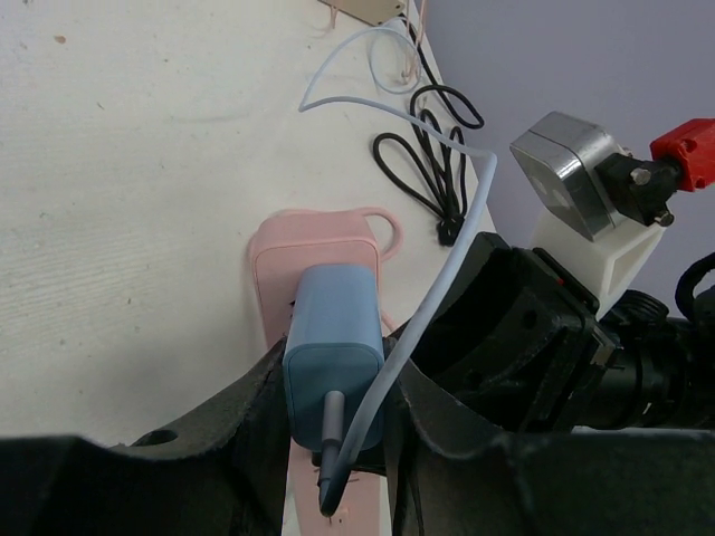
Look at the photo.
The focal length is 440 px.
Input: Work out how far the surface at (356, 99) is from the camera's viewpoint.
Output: Approximately 49.8 cm.
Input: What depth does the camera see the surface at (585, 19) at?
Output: 59.2 cm from the camera.
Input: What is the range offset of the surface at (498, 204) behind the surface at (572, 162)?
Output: My estimate is 58.6 cm.
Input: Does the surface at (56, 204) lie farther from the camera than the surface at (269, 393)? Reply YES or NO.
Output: YES
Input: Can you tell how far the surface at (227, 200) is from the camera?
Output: The camera is 35.3 cm from the surface at (227, 200).
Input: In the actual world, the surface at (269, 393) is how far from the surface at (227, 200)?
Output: That's roughly 28.5 cm.
